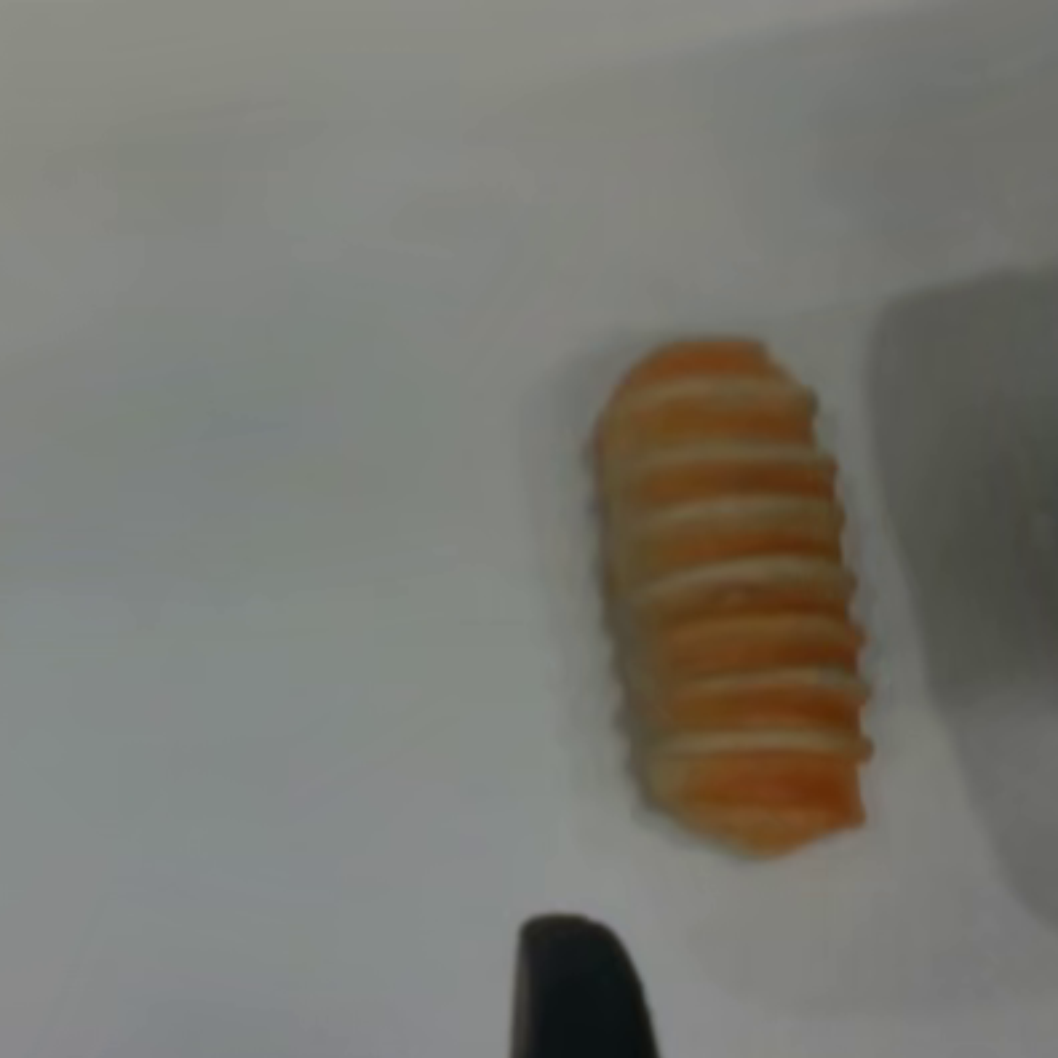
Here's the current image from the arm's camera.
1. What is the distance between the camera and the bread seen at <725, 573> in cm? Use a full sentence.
The distance between the lens and the bread seen at <725, 573> is 43.7 cm.
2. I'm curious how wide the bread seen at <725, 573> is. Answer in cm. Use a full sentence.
The true width of the bread seen at <725, 573> is 6.4 cm.
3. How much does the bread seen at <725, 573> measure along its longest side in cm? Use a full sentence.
Lengthwise, the bread seen at <725, 573> comes in at around 14.6 cm.
